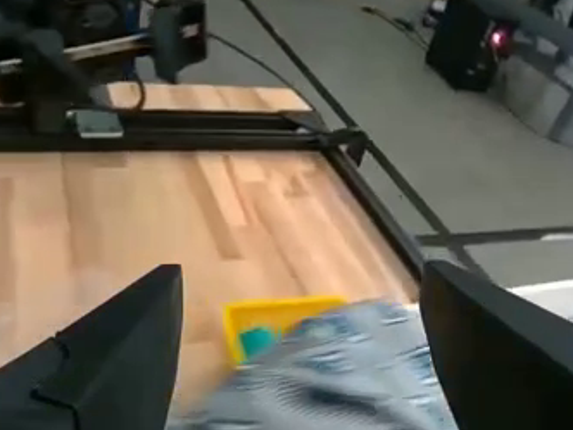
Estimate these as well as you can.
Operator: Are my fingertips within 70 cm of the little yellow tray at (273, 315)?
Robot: Yes.
